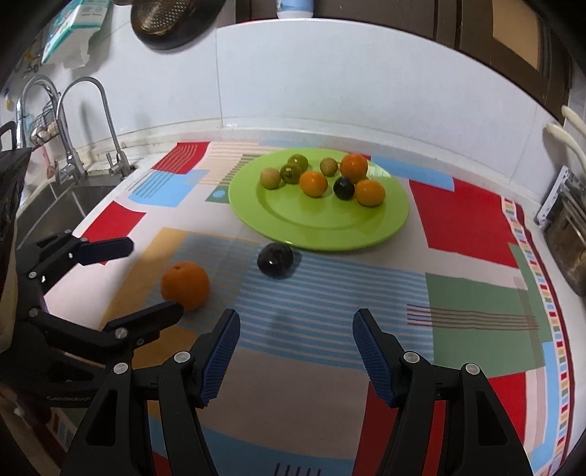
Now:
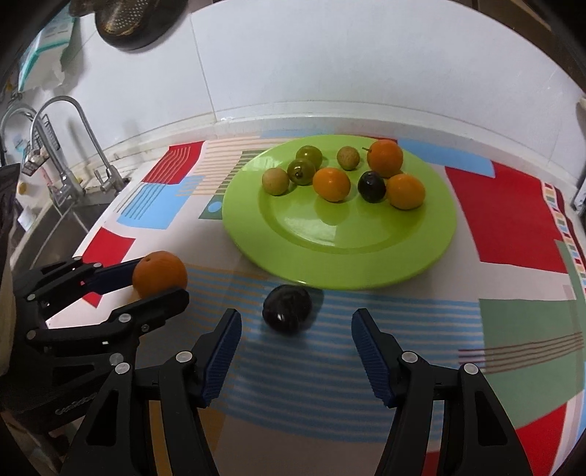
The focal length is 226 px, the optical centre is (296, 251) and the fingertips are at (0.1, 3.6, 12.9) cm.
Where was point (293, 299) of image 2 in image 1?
[282, 251]
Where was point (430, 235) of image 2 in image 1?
[385, 222]
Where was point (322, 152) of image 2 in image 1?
[308, 160]
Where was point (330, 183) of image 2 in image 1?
[312, 182]
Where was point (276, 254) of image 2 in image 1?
[268, 227]
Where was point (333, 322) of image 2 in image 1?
[309, 275]
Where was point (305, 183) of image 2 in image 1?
[293, 182]
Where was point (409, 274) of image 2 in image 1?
[366, 244]
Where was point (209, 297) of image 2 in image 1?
[209, 260]
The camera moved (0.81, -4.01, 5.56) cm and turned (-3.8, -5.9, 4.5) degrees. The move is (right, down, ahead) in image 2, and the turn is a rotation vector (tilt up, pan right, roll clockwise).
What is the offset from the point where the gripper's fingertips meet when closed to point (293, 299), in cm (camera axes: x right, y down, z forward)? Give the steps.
In image 1: (282, 251)
Lens distortion: small
Corrected for the turn = (282, 251) rotated by (3.8, 5.9, -4.5) degrees = (305, 236)
Disparity in y = 236 - 299 = -63 px
Pixels from centre = 236 - 251 = -15 px
Depth = (focal length × move down - pixels from centre × move ahead) / disparity = (226 × (-4.01) - (-15) × 5.56) / (-63) = (-906.26 - (-83.4)) / (-63) = -822.86 / (-63) = 13.1 cm
Right of the camera = (x - centre x) × depth / focal length = (293 - 296) × 13.1 / 226 = -0.2 cm
Down from the camera = (y - centre y) × depth / focal length = (299 - 251) × 13.1 / 226 = 2.8 cm
From the fingertips = (right, down, depth) - fingertips = (-0.2, 2.8, 13.1) - (0.1, 3.6, 12.9) = (-0.3, -0.8, 0.2) cm
Between the fingers? yes
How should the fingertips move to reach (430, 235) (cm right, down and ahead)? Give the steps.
In image 1: (385, 222)
Lens distortion: significant, but it mostly cancels in the depth
Corrected for the turn = (385, 222) rotated by (3.8, 5.9, -4.5) degrees = (411, 197)
Disparity in y = 197 - 235 = -38 px
Pixels from centre = 197 - 251 = -54 px
Depth = (focal length × move down - pixels from centre × move ahead) / disparity = (226 × (-4.01) - (-54) × 5.56) / (-38) = (-906.26 - (-300.24)) / (-38) = -606.02 / (-38) = 15.9 cm
Right of the camera ≈ 10.8 cm
Down from the camera ≈ -1.3 cm
From the fingertips = (right, down, depth) - fingertips = (10.8, -1.3, 15.9) - (0.1, 3.6, 12.9) = (10.7, -4.9, 3.0) cm
Between the fingers? no
